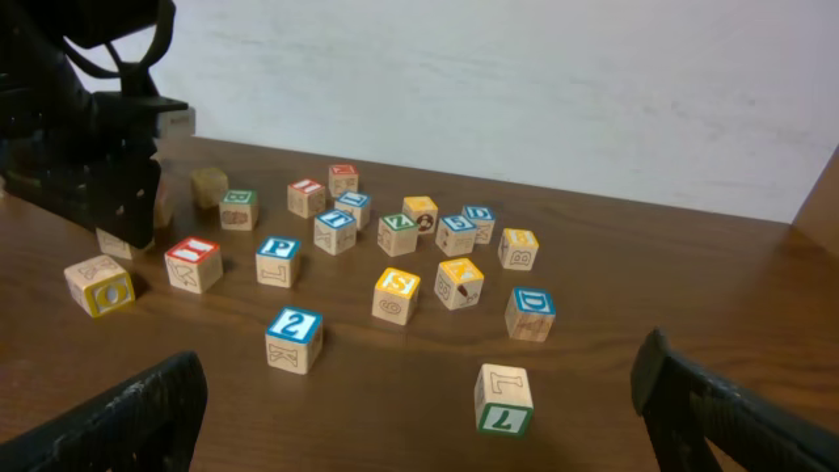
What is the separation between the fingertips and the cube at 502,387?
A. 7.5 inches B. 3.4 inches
A.
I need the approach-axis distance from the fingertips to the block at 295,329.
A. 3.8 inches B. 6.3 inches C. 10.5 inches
B.
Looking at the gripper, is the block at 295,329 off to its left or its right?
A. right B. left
B.
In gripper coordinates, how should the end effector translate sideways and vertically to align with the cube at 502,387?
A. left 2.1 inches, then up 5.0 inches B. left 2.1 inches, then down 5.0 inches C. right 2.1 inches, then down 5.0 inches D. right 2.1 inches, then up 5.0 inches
C.
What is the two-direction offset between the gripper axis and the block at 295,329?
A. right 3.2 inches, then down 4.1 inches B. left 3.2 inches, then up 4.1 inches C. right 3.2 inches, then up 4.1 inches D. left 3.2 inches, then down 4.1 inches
D.
